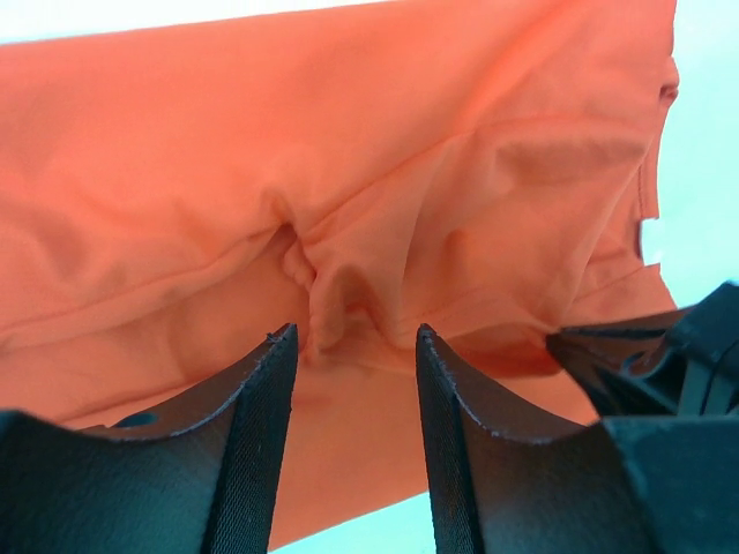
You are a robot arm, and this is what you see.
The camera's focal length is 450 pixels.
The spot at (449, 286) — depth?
roughly 209 mm
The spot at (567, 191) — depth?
roughly 216 mm
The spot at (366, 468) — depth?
roughly 226 mm
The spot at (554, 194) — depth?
roughly 217 mm
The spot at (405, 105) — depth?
roughly 201 mm
